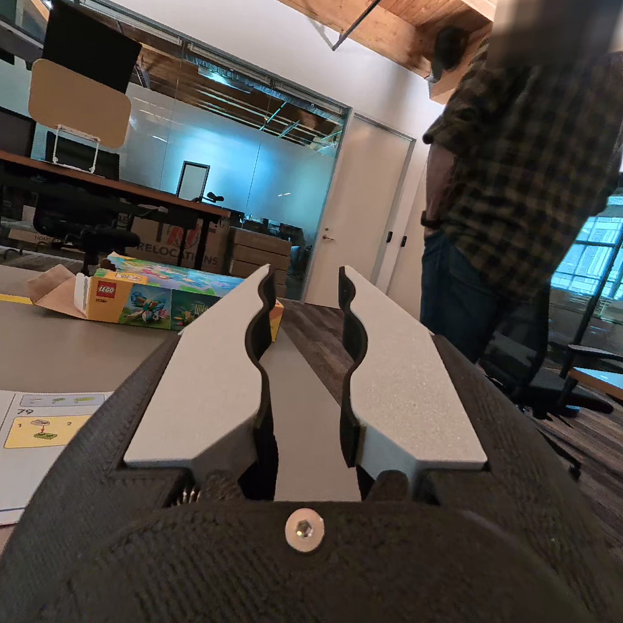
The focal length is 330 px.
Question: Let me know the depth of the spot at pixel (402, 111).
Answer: 4.06 m

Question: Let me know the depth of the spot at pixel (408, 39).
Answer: 3.73 m

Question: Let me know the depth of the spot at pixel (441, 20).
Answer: 3.50 m

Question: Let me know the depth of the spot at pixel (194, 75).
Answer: 3.37 m

